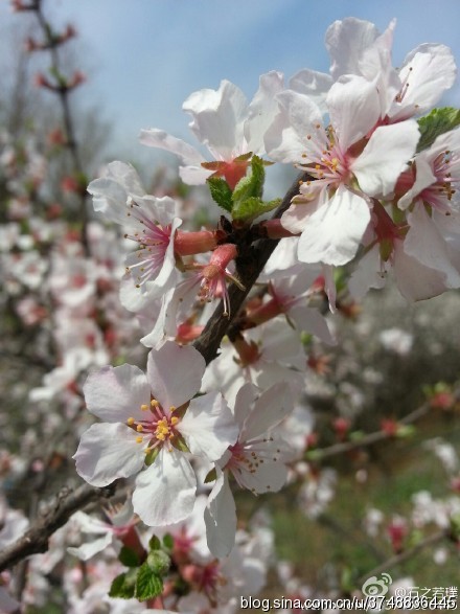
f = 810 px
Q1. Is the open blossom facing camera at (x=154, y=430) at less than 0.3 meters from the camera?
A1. Yes

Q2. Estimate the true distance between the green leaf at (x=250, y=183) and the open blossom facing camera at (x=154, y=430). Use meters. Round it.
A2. About 0.04 meters, straight-line.

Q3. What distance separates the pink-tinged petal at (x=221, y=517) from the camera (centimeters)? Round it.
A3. The depth is 11 centimeters.

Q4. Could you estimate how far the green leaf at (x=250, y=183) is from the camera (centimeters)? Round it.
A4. Estimated at 11 centimeters.

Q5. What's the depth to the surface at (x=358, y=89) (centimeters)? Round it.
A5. Roughly 10 centimeters.

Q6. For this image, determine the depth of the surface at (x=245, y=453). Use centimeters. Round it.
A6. 12 centimeters or so.

